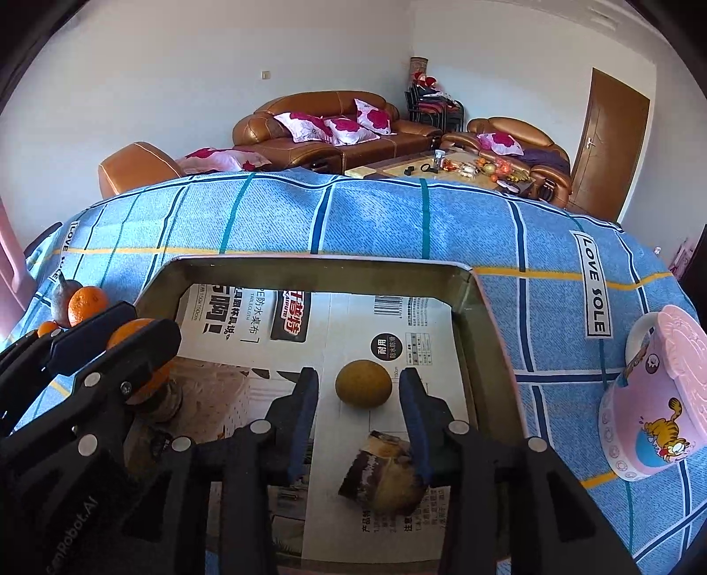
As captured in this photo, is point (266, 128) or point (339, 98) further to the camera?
point (339, 98)

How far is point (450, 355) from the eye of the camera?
159mm

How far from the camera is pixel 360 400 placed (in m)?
0.125

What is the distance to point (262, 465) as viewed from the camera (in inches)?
2.51

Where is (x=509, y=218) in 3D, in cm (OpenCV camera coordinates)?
(12.3, -6.9, 18.5)

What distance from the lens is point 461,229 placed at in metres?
0.188

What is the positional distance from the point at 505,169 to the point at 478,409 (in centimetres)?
179.7

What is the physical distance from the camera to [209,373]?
0.146m

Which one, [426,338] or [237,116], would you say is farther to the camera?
[237,116]

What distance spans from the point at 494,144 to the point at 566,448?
3.209 metres

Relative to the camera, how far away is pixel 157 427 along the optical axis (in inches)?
4.56

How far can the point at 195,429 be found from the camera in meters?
0.120

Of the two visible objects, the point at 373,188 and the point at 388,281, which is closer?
the point at 388,281

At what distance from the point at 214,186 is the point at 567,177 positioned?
10.503 feet

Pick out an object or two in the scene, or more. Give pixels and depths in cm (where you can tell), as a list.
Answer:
- pink cup [653, 389]
- dull yellow fruit [363, 383]: 12.3 cm
- metal tray [486, 310]: 12.5 cm

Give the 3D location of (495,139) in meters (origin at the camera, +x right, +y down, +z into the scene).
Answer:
(1.557, -1.843, 2.346)

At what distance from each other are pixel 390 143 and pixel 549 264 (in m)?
2.453

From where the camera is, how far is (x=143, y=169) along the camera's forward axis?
2.351 ft
